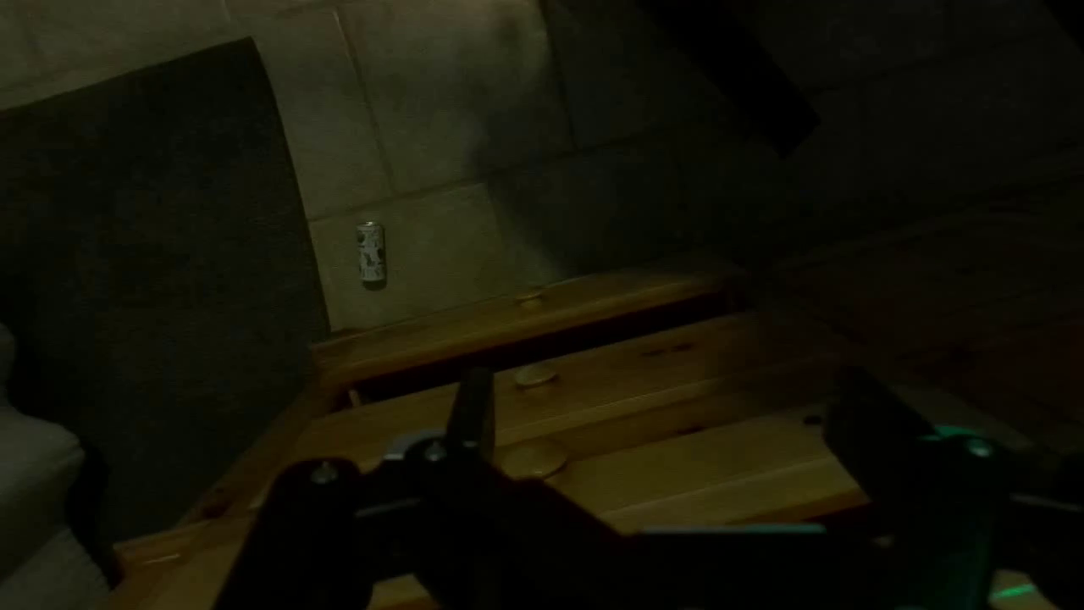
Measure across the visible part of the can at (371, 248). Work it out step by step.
Real size ~ 11.4 cm
Edges: (369, 221), (374, 288)
Size in pixels = sqrt((374 - 369)**2 + (288 - 221)**2) = 67 px
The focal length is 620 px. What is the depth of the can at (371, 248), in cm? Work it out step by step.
Depth = focal length * real size / size in pixels = 620 * 11.4 / 67 = 105.5 cm
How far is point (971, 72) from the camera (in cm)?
100.1
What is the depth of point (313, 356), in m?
0.988
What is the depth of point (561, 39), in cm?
98.2
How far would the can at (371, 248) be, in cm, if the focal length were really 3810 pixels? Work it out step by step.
Depth = focal length * real size / size in pixels = 3810 * 11.4 / 67 = 648.3 cm
